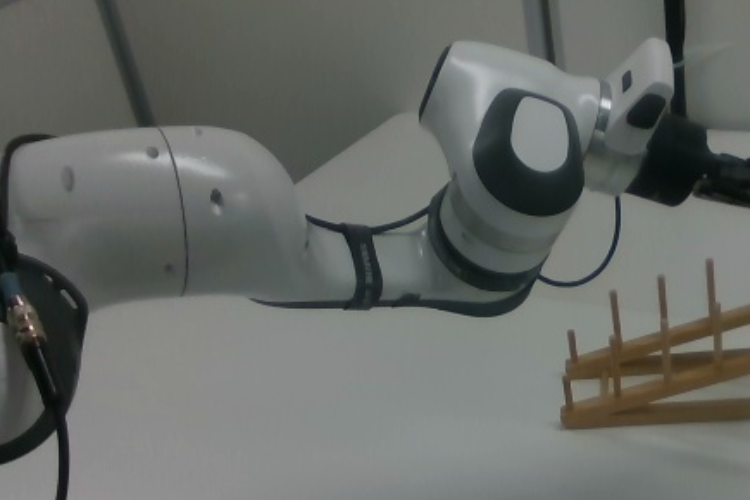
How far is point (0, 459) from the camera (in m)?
0.561
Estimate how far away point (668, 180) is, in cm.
86.4
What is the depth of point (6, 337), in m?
0.546
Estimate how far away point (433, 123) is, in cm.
80.9
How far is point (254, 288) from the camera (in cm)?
70.3
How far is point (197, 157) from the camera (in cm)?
64.2
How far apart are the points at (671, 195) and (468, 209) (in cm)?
19.3
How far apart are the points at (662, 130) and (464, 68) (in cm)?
17.1
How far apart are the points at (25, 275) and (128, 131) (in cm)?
12.3
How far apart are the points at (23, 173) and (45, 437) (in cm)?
15.6
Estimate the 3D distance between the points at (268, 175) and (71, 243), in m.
0.126
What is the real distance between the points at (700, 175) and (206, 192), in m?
0.411
